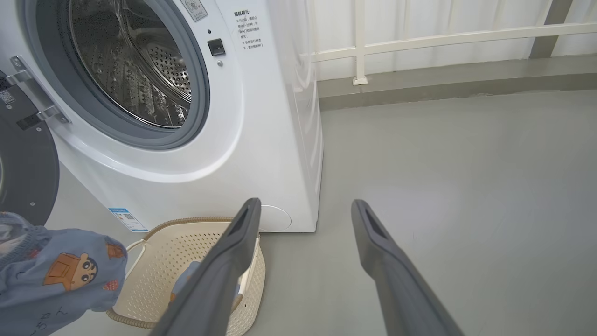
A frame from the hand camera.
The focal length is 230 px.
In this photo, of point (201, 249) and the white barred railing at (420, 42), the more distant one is the white barred railing at (420, 42).
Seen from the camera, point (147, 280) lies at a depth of forty-nine centimetres.
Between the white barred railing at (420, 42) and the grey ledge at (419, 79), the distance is fifteen centimetres.
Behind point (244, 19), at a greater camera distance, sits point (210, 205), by twenty-six centimetres.
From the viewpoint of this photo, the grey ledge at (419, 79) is one hundred four centimetres away.
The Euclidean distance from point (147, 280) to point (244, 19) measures fifty-three centimetres.
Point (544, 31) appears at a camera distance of eighty-five centimetres.
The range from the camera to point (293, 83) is thirty-eight centimetres.
